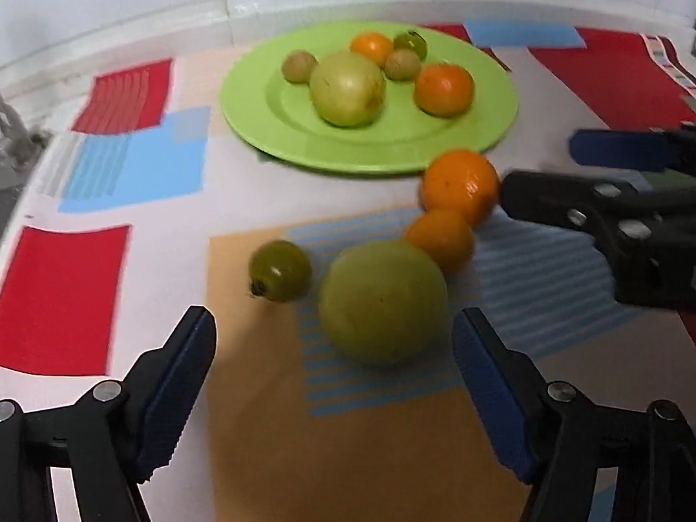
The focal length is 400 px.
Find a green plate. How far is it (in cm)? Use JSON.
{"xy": [267, 112], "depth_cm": 26.5}
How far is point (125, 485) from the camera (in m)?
0.047
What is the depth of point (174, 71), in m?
0.335
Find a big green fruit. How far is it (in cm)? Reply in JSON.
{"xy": [346, 83], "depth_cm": 23.4}
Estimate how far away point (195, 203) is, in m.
0.226
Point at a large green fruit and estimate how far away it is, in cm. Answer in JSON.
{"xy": [382, 307], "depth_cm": 12.8}
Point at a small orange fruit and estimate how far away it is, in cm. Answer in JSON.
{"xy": [440, 234], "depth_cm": 16.5}
